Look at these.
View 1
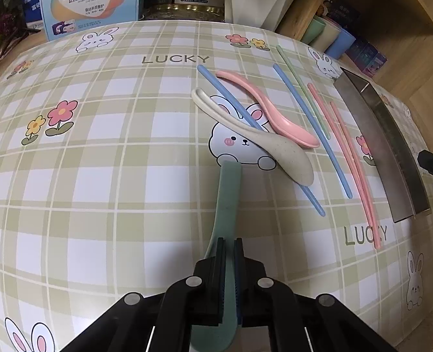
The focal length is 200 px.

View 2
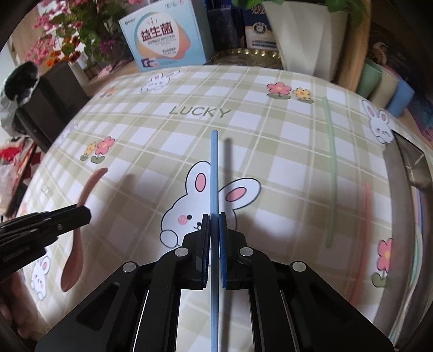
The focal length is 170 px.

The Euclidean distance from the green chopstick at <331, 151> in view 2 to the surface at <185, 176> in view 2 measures 17 centimeters.
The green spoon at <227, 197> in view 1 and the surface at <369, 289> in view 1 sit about 19 centimeters from each other.
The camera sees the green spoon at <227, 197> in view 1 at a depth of 15 centimeters.
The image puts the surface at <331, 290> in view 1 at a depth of 14 centimeters.
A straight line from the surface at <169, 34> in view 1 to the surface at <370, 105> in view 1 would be 40 centimeters long.
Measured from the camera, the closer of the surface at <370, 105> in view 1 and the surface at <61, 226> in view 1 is the surface at <61, 226> in view 1.
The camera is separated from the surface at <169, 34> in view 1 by 27 centimeters.
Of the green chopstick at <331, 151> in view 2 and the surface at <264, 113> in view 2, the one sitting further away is the surface at <264, 113> in view 2.
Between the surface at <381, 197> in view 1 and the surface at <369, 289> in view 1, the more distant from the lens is the surface at <381, 197> in view 1.
